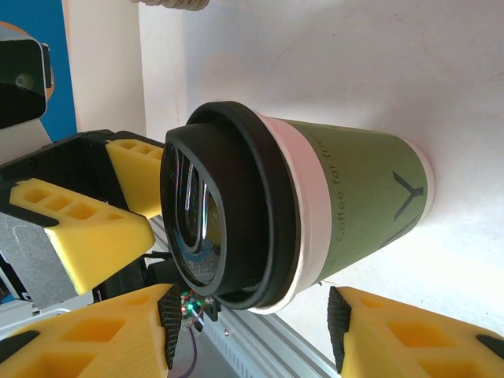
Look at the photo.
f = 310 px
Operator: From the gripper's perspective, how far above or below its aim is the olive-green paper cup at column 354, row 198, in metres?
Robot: up 0.017
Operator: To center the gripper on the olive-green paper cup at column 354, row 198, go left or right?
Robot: right
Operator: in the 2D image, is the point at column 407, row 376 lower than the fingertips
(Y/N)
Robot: Y
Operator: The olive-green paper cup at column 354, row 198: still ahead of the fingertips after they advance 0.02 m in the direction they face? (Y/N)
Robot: Y
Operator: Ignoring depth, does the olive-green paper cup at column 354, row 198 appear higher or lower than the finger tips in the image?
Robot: higher
